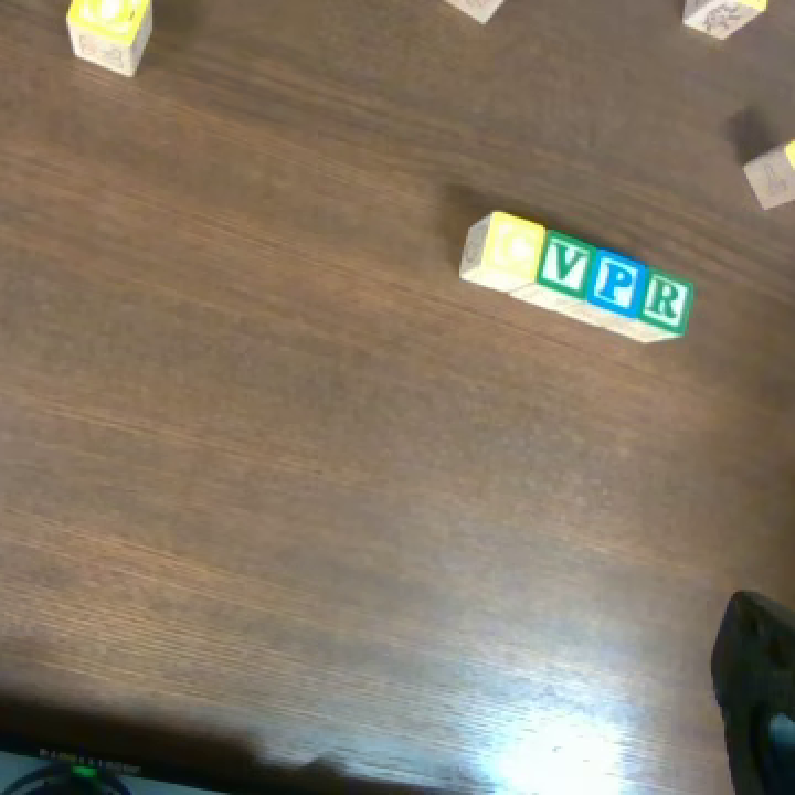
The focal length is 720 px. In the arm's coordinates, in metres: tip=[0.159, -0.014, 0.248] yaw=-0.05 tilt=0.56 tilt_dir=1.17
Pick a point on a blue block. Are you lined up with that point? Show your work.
Blue block: at (619, 274)
Spot straight below the gripper: (205, 502)
Error right in the image ≈ 0.209 m
Error up in the image ≈ 0.118 m
Image right, in the arm's axes = (cos(yaw), sin(yaw)) = (cos(-0.05), sin(-0.05)) = (0.999, -0.050)
Image up, in the arm's axes = (-sin(yaw), cos(yaw)) = (0.050, 0.999)
Move = error right * image right + error up * image up = 0.209 * (0.999, -0.050) + 0.118 * (0.050, 0.999) = (0.215, 0.107) m
New position = tip + move = (0.159, -0.014) + (0.215, 0.107) = (0.374, 0.093) m
Length of the move = sqrt(0.215^2 + 0.107^2) = 0.240 m
Lined up (within 0.02 m)? 0.240 >= 0.02, so no
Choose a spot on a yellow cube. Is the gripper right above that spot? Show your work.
Yellow cube: at (502, 257)
Spot straight below the gripper: (205, 502)
Error right in the image ≈ 0.144 m
Error up in the image ≈ 0.123 m
Image right, in the arm's axes = (cos(yaw), sin(yaw)) = (cos(-0.05), sin(-0.05)) = (0.999, -0.050)
Image up, in the arm's axes = (-sin(yaw), cos(yaw)) = (0.050, 0.999)
Move = error right * image right + error up * image up = 0.144 * (0.999, -0.050) + 0.123 * (0.050, 0.999) = (0.150, 0.116) m
New position = tip + move = (0.159, -0.014) + (0.150, 0.116) = (0.309, 0.102) m
Length of the move = sqrt(0.150^2 + 0.116^2) = 0.190 m
Lined up (within 0.02 m)? 0.190 >= 0.02, so no
